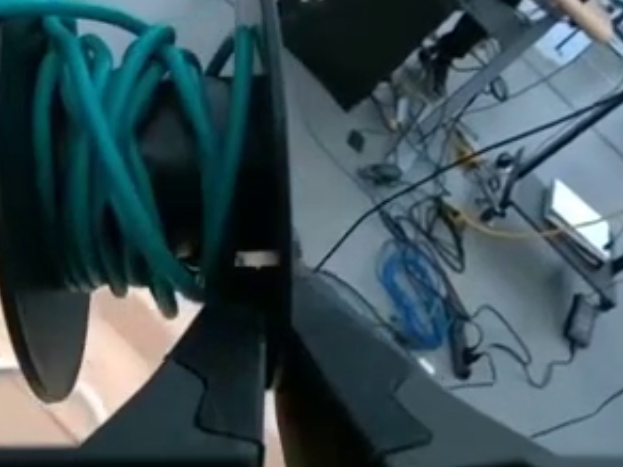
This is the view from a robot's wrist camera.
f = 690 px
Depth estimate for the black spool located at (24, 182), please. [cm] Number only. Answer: 10.0
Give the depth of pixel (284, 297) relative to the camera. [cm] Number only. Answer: 9.2
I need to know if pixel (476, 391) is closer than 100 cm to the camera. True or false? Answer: False.
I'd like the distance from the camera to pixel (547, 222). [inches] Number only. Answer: 105.5
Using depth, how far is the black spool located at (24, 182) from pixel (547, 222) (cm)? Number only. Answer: 272.7
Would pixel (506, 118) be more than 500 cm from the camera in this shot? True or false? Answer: False.
